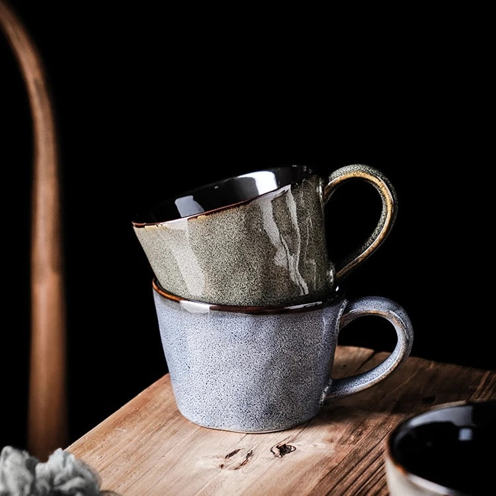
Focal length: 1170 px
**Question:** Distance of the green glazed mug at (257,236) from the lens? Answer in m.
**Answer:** about 0.573 m

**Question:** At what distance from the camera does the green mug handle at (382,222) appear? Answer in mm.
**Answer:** about 609 mm

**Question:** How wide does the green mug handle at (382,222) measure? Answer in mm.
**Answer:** about 37 mm

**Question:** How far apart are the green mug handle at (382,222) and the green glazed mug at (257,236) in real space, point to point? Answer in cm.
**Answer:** about 7.5 cm

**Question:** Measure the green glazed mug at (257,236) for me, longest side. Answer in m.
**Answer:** about 0.126 m

